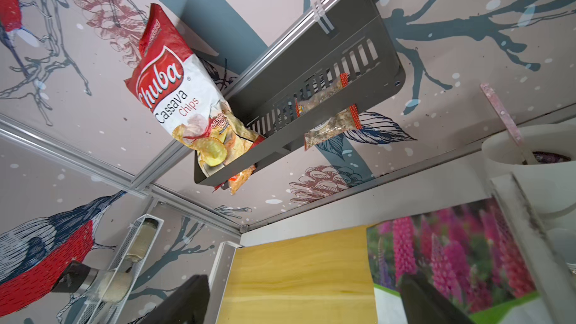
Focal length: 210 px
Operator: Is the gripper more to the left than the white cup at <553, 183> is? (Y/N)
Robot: Y.
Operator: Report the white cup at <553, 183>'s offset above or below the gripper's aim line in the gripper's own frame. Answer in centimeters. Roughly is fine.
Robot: Down by 6 centimeters.
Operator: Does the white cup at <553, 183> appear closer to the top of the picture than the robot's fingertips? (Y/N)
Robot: Y.
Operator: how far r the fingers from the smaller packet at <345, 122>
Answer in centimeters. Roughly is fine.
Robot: 22 centimeters.
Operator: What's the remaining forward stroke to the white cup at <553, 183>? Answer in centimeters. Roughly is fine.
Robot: 18 centimeters.
